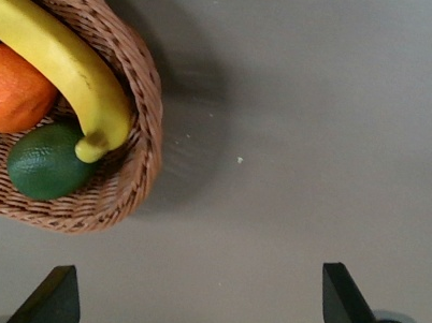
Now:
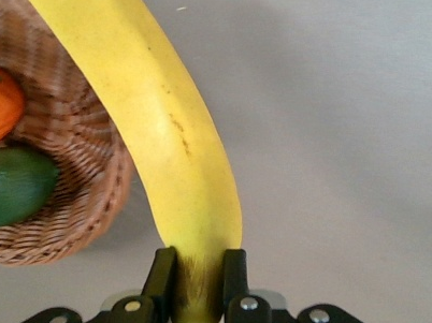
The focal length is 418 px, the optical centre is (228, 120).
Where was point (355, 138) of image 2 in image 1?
[407, 66]
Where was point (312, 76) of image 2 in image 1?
[346, 1]
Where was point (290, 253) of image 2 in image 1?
[350, 200]
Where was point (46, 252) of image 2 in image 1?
[101, 219]
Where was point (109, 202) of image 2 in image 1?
[145, 166]
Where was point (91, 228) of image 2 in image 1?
[135, 192]
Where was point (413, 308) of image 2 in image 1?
out of view
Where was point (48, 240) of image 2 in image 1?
[102, 207]
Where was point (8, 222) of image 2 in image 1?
[62, 193]
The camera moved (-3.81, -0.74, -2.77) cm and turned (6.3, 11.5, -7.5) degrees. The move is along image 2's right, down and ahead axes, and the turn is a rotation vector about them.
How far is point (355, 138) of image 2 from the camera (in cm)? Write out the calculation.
Match in image 1: (407, 66)
Lens distortion: small
Without the rotation = (407, 66) rotated by (-6.3, -11.5, 7.5) degrees = (316, 131)
Disparity in x = 316 - 355 = -39 px
Pixels from centre = 316 - 228 = 88 px
Depth = (focal length * move right - pixels from centre * move ahead) / disparity = (418 * (-3.81) - 88 * (-2.77)) / (-39) = (-1592.58 - (-243.76)) / (-39) = -1348.82 / (-39) = 34.6 cm
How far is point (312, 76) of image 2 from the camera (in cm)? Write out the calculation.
Match in image 1: (346, 1)
Lens distortion: small
Without the rotation = (346, 1) rotated by (-6.3, -11.5, 7.5) degrees = (268, 63)
Disparity in x = 268 - 312 = -44 px
Pixels from centre = 268 - 228 = 40 px
Depth = (focal length * move right - pixels from centre * move ahead) / disparity = (418 * (-3.81) - 40 * (-2.77)) / (-44) = (-1592.58 - (-110.8)) / (-44) = -1481.78 / (-44) = 33.7 cm
